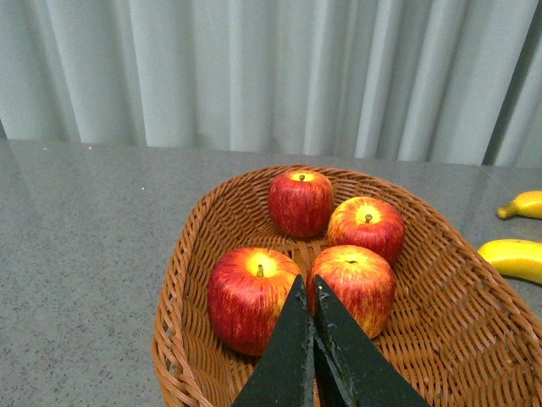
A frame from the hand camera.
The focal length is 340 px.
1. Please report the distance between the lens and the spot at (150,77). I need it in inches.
The camera is 23.4 inches from the spot at (150,77).
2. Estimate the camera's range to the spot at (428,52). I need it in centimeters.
Approximately 55.3 centimeters.
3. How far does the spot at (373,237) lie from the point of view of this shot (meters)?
Looks like 0.288 meters.
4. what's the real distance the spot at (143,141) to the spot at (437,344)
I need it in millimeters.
roughly 633 millimeters
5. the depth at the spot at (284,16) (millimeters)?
Looks like 569 millimeters.
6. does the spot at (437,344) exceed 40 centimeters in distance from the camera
No.
